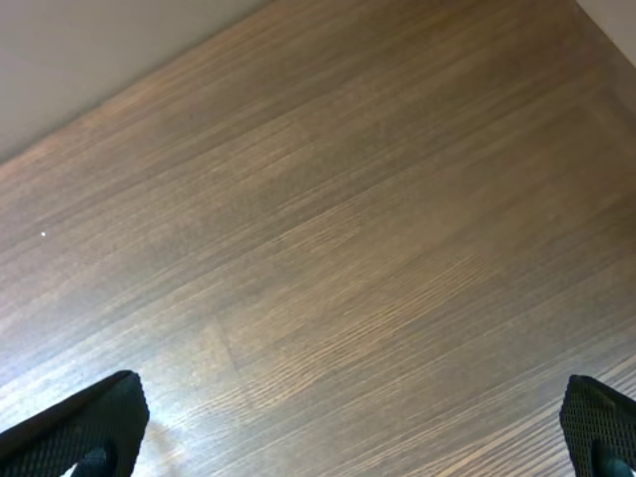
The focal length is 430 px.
Tell me which of the spot at pixel 302,410 and the spot at pixel 92,208 is more distant from the lens.
The spot at pixel 92,208.
Tell me which of the spot at pixel 272,183 and the spot at pixel 634,448 is more distant from the lens.
The spot at pixel 272,183.
Tell me which of the spot at pixel 143,372 and the spot at pixel 492,333 is more distant from the lens.
The spot at pixel 143,372.
i need the depth for the spot at pixel 256,248
About 44 centimeters.
